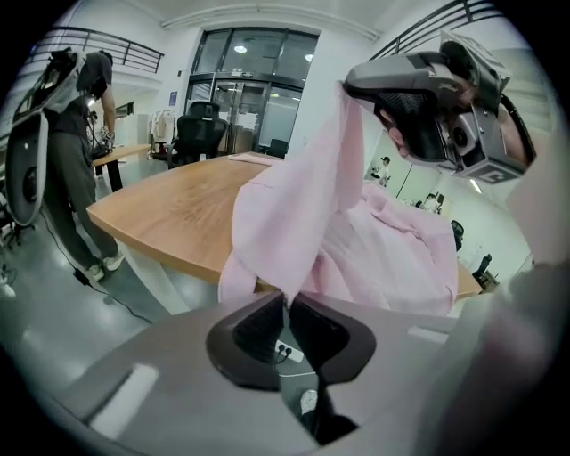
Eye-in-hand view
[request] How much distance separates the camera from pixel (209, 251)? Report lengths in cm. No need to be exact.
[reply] 12
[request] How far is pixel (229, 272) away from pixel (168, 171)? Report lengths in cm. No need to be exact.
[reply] 35
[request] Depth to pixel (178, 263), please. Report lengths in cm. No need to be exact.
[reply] 11
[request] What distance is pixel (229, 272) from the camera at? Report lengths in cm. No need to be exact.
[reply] 11
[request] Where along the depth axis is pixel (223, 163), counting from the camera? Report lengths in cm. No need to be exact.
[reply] 43
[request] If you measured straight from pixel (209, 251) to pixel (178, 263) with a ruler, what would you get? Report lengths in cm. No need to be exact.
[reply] 3
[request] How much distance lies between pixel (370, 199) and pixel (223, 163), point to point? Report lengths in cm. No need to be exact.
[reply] 52
